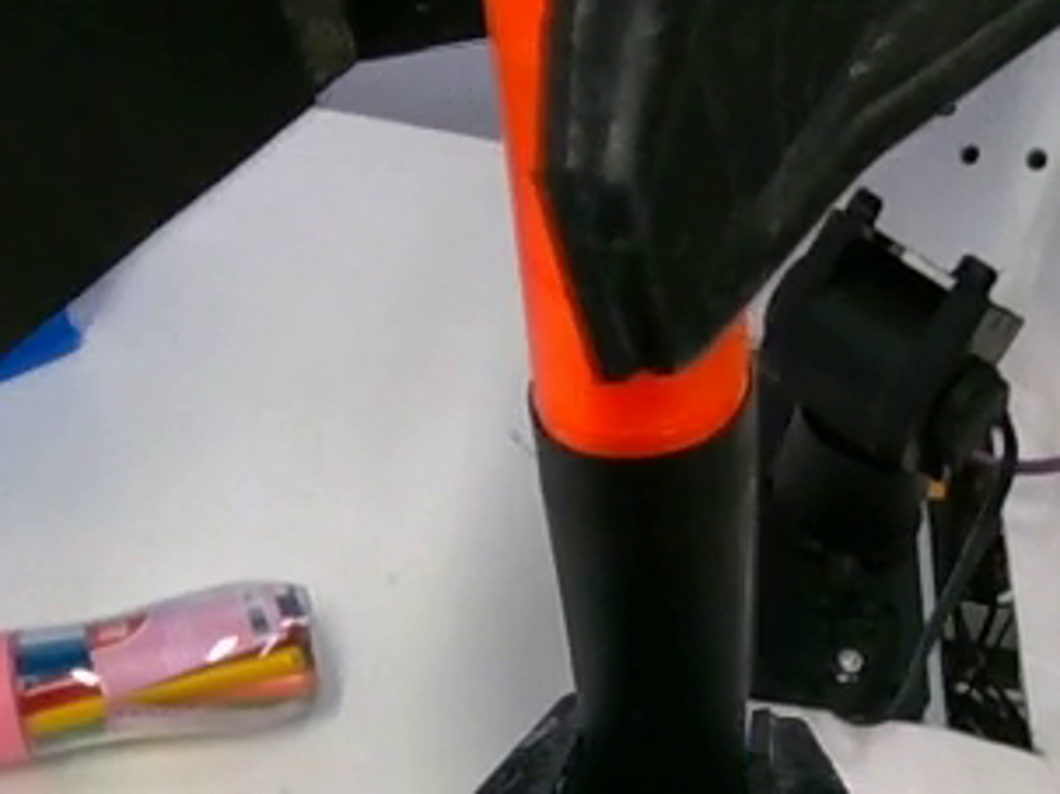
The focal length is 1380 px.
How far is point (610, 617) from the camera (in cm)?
10.4
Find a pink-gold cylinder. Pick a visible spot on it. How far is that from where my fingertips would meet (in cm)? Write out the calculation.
Where the fingertips would meet: at (682, 743), depth ≈ 14.9 cm
Pink-gold cylinder: at (110, 680), depth ≈ 43.7 cm
Forward = object depth - fingertip depth = 43.7 - 14.9 = 28.8 cm
Right of the fingertips ≈ -19.5 cm
Down from the fingertips ≈ 1.2 cm
Total distance = √(forward² + right² + down²) = √(28.8² + (-19.5)² + 1.2²) = 34.8 cm
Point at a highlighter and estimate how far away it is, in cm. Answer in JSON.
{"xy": [655, 680], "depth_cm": 10.8}
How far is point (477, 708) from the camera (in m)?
0.50
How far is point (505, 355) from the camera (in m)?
0.62
